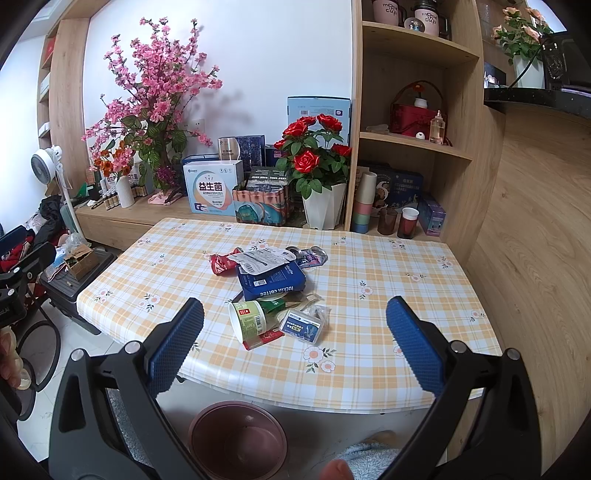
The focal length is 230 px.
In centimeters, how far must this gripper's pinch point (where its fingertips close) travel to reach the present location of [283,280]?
39.5

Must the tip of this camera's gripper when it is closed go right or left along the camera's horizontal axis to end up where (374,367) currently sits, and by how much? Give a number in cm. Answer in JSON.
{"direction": "right", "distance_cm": 15.2}

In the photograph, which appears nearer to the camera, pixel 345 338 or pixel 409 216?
pixel 345 338

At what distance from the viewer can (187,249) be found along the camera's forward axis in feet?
2.315

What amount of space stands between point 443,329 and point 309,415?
0.580 meters

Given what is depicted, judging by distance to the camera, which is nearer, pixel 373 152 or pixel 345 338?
pixel 345 338

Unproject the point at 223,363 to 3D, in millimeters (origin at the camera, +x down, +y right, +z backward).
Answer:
(247, -142, -379)

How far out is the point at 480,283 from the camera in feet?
2.048

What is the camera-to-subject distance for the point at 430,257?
677 millimetres

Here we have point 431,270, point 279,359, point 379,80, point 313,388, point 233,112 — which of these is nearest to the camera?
point 313,388

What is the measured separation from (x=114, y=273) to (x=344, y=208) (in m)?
0.882

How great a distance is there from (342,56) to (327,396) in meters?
1.189

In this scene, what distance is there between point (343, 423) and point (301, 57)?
152.9 centimetres

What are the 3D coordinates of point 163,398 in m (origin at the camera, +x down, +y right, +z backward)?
(0.665, -0.544, -0.638)

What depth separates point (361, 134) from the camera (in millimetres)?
622

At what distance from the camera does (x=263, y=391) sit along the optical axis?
342 mm

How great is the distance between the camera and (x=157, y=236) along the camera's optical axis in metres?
0.771

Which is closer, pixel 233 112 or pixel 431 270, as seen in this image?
pixel 431 270

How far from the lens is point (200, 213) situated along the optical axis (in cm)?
100.7

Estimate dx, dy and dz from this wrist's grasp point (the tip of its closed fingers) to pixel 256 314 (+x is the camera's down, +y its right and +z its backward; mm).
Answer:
(110, -77, -282)

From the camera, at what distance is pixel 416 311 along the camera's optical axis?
19.18 inches

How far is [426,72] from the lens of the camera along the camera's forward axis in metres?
0.675

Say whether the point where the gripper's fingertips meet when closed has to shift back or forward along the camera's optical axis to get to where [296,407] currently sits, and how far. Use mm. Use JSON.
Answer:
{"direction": "forward", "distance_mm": 197}

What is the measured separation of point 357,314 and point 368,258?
0.229 m

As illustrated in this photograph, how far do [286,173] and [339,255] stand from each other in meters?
0.432

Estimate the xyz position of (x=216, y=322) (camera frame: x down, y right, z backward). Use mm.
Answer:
(193, -180, -466)

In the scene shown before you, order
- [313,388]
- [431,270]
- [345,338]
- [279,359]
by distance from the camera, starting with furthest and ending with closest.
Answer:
[431,270] > [345,338] > [279,359] > [313,388]
